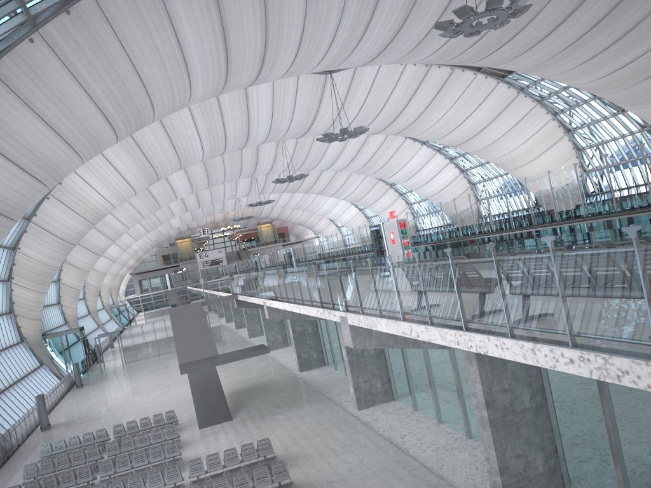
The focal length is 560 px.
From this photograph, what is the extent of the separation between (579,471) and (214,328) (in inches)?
1588

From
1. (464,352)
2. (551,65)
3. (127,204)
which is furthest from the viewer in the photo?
(127,204)

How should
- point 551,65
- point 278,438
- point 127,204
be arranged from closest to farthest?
point 278,438
point 551,65
point 127,204

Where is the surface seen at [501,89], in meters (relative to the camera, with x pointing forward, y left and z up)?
(47.29, -14.80, 12.98)

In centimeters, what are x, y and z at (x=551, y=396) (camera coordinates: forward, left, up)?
(1282, -514, -346)

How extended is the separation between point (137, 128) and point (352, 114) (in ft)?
74.5

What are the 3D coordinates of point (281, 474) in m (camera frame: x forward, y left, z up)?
(15.89, 1.23, -6.51)

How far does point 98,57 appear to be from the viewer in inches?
888

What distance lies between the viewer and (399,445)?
57.7 feet

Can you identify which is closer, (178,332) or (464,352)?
(464,352)

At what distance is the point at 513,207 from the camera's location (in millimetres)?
15900

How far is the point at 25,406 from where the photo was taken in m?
33.4

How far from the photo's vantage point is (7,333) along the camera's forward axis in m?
37.6

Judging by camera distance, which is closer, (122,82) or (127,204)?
(122,82)

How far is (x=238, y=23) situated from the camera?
2501 centimetres

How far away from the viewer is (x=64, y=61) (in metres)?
21.8

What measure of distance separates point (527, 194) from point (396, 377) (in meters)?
9.82

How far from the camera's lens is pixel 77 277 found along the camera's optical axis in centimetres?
5934

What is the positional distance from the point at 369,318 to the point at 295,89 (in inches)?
1371

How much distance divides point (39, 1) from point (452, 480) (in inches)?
789

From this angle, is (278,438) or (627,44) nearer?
(278,438)

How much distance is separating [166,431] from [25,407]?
52.1 ft

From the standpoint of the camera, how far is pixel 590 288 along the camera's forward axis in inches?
190
